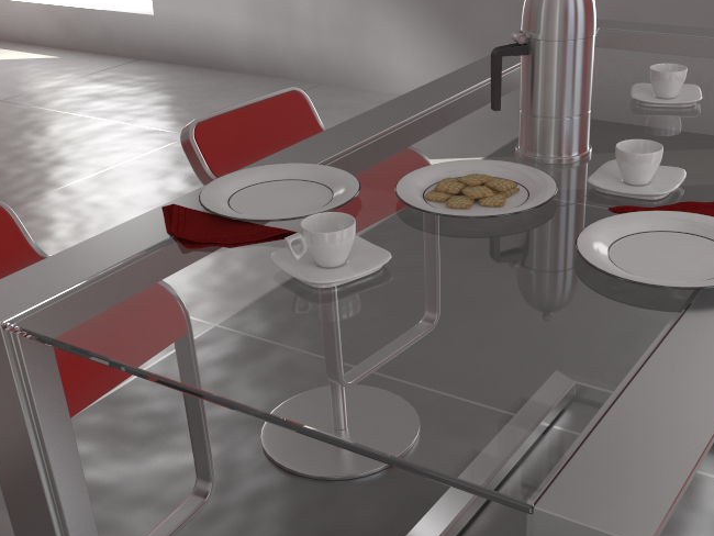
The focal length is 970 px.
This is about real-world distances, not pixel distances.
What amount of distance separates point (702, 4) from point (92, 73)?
12.4ft

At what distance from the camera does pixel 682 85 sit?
5.59 feet

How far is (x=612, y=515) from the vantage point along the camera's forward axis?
70 centimetres

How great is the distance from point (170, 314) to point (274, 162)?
0.49 meters

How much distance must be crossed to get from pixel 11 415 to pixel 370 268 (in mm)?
439

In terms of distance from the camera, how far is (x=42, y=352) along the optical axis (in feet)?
3.58

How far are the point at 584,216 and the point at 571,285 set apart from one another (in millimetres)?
198

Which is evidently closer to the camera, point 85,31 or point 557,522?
point 557,522

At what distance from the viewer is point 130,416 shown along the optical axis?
2704mm

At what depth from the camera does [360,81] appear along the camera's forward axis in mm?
5694

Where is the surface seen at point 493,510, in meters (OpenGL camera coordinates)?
(0.32, -0.57, -2.24)

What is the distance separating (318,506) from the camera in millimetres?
2292

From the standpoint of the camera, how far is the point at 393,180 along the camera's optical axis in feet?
4.53

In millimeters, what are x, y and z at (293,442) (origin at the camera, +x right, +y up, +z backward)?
(-164, -452, -2520)

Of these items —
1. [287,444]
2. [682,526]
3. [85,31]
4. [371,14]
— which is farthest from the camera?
[85,31]

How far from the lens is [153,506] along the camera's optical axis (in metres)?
2.33

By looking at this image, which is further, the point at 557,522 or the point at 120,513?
the point at 120,513

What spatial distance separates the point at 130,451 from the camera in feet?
8.36

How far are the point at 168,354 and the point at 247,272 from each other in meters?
0.19

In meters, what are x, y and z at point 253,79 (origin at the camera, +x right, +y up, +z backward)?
(-0.63, 1.14, -6.04)

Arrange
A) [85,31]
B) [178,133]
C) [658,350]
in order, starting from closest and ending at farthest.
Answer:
1. [658,350]
2. [178,133]
3. [85,31]

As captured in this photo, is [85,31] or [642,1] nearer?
[642,1]

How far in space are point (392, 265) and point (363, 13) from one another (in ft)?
15.1
